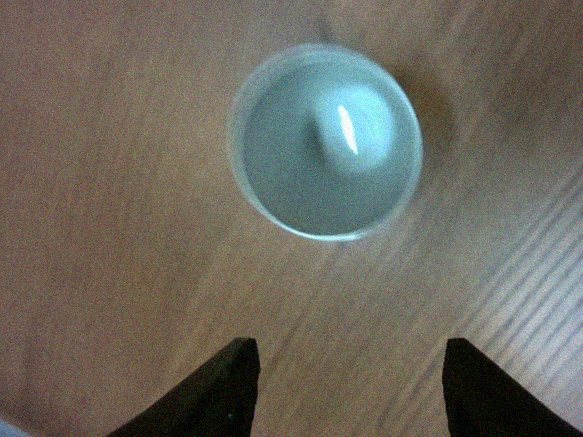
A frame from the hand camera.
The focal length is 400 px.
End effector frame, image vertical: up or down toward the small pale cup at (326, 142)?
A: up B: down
A

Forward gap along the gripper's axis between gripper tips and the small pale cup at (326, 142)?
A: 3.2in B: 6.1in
B

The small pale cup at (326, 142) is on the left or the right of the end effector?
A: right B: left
B

